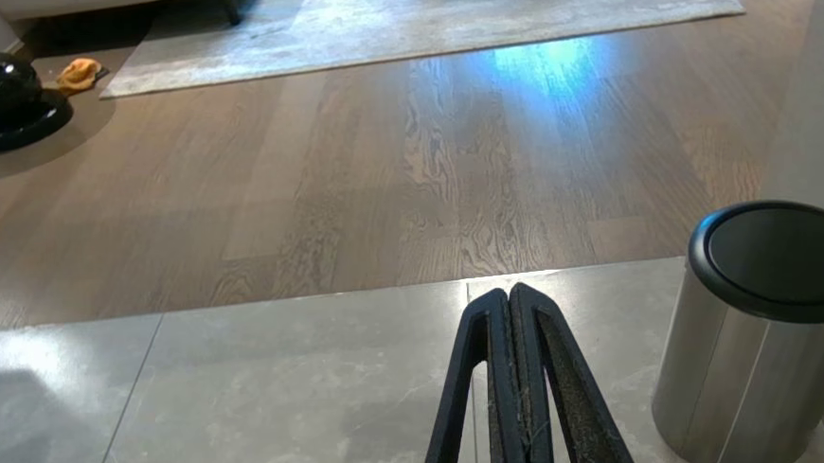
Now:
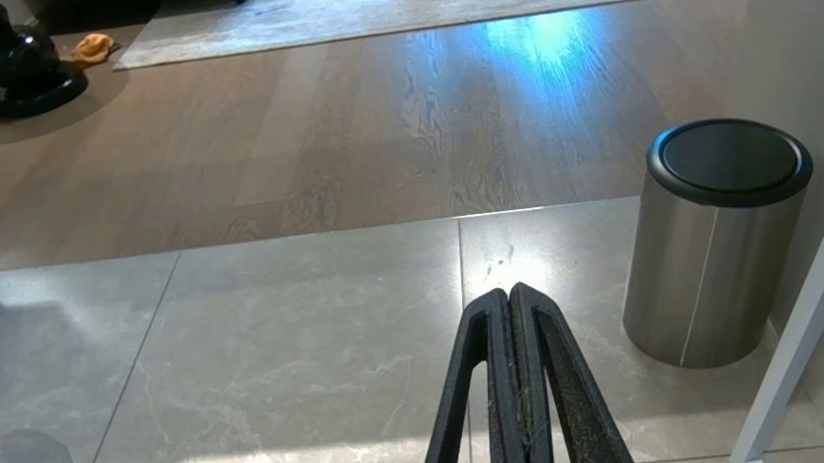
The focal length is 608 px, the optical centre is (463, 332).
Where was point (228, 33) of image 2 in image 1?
[221, 58]
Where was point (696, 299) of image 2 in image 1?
[743, 409]
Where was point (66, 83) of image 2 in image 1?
[50, 114]
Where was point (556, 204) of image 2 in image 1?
[574, 267]
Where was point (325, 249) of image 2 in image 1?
[320, 316]
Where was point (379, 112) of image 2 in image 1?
[380, 152]
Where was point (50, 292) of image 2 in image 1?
[20, 360]
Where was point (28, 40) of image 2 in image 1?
[9, 69]
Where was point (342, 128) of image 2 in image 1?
[340, 170]
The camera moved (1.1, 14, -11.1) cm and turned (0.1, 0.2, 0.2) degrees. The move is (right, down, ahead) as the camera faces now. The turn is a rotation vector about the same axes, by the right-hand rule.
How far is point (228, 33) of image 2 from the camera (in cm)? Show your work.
Match in image 1: (221, 58)
Lens distortion: small
With the camera's turn undone = (221, 58) rotated by (-0.1, -0.2, -0.2) degrees = (218, 60)
Disparity in y = 60 − 33 = 27 px
Pixels from centre = 60 − 332 = -272 px
Depth = (focal length × move down − pixels from centre × move ahead) / disparity = (608 × 14 − (-272) × (-11.1)) / 27 = (8512 − 3019.2) / 27 = 5492.8 / 27 = 203.4 cm
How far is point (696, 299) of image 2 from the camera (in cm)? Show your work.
Match in image 1: (743, 409)
Lens distortion: small
With the camera's turn undone = (743, 409) rotated by (-0.1, -0.2, -0.2) degrees = (741, 409)
Disparity in y = 409 − 299 = 110 px
Pixels from centre = 409 − 332 = 77 px
Depth = (focal length × move down − pixels from centre × move ahead) / disparity = (608 × 14 − 77 × (-11.1)) / 110 = (8512 − (-854.7)) / 110 = 9366.7 / 110 = 85.2 cm
